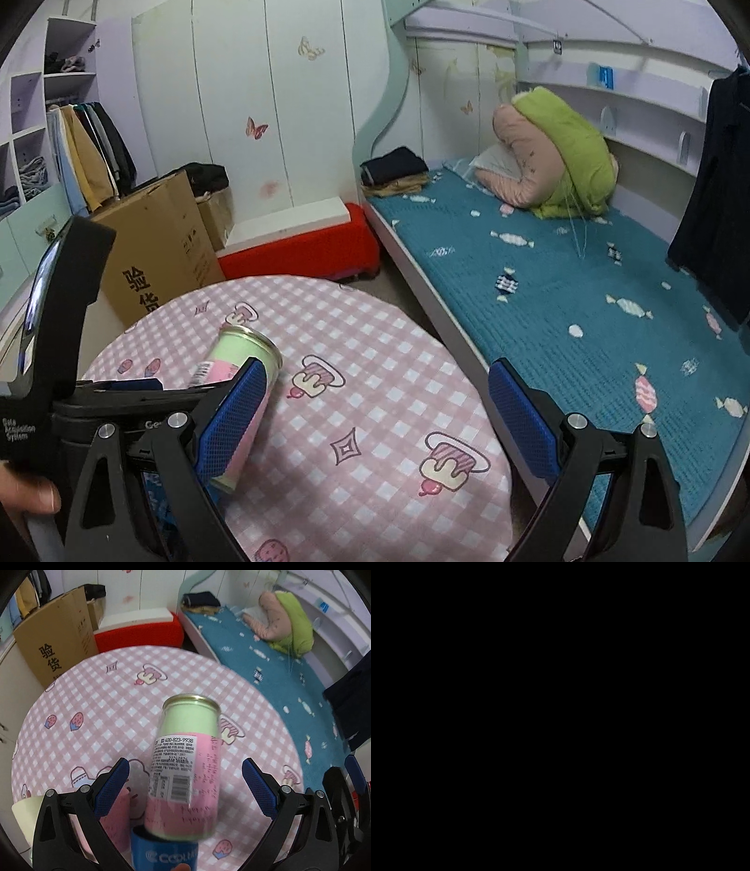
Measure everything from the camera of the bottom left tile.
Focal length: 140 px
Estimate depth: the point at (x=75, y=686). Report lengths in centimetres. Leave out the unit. 20.0
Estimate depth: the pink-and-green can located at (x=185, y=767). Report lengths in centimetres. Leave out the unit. 10.4
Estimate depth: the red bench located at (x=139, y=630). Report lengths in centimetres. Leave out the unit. 92.7
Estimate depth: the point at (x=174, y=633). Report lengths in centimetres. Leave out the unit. 106.5
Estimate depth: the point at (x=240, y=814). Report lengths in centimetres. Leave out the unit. 14.5
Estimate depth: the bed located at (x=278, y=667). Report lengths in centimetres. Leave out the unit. 80.4
